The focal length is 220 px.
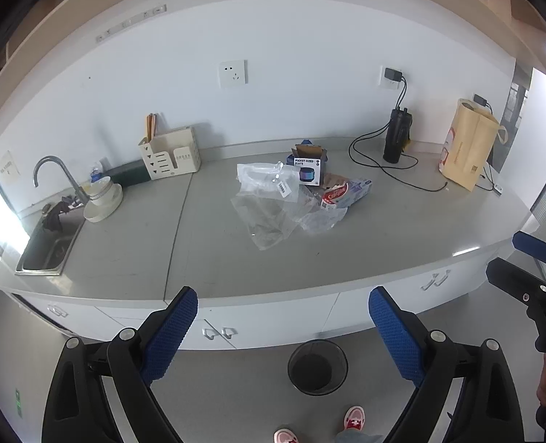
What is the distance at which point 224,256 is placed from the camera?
0.519 meters

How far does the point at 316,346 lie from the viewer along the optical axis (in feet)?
2.945

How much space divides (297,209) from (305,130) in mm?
364

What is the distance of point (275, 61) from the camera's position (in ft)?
1.955

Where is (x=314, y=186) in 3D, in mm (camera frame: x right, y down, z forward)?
(121, -104, 647)

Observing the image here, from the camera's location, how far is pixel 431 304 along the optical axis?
30.14 inches

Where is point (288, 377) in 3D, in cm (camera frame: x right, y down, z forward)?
(6.9, 73.8, 87.6)

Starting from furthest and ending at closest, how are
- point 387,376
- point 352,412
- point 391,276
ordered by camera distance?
point 387,376
point 352,412
point 391,276

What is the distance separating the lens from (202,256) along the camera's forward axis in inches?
20.61

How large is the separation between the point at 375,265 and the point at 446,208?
389mm

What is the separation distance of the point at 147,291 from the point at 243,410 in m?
0.793

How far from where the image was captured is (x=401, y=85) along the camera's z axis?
63.4 cm

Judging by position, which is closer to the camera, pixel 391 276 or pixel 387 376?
pixel 391 276

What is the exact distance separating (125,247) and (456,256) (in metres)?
0.949

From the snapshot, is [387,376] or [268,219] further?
[387,376]

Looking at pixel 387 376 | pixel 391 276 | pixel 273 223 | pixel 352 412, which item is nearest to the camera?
pixel 391 276

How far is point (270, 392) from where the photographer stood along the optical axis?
0.826 m

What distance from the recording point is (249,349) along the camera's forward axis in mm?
985

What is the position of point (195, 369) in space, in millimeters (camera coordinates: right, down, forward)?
(-403, 749, 907)

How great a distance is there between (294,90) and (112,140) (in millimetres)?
755

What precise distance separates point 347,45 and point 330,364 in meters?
1.284

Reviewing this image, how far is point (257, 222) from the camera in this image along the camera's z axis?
593 mm

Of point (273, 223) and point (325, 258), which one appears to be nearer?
point (325, 258)
